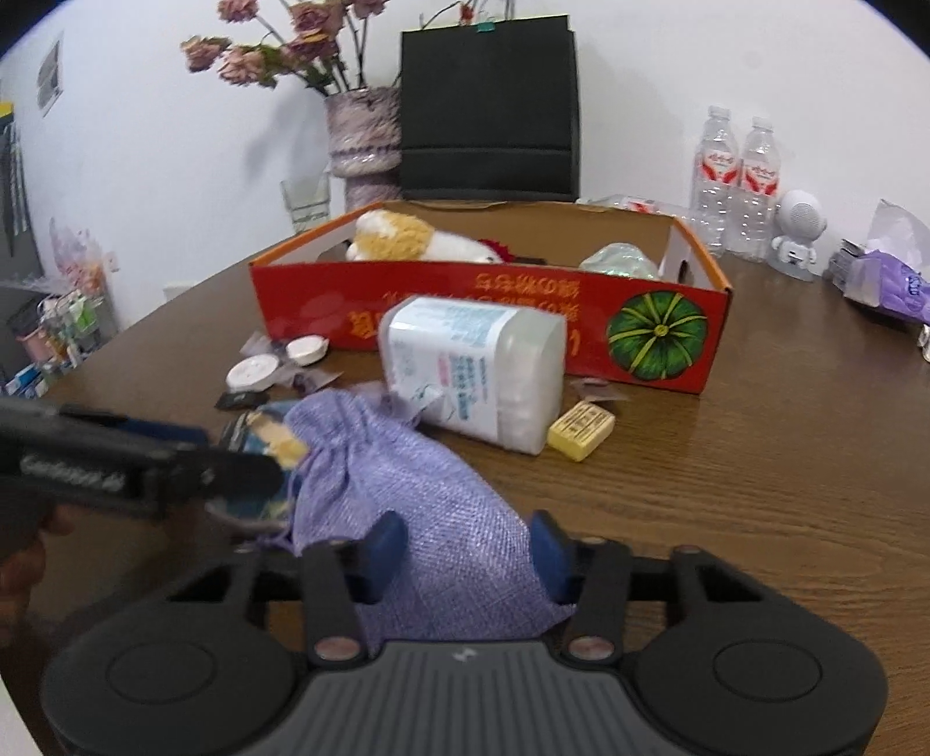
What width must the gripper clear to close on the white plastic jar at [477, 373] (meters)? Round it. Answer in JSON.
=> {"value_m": 0.09}
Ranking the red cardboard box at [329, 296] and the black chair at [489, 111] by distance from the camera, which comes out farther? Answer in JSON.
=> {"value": "black chair"}
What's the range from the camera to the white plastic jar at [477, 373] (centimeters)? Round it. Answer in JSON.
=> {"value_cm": 19}
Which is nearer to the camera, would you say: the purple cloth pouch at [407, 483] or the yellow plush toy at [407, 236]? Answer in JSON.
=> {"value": "purple cloth pouch"}
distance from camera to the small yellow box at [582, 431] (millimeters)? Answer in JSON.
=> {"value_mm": 212}
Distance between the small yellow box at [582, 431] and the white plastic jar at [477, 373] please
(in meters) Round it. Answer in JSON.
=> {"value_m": 0.06}
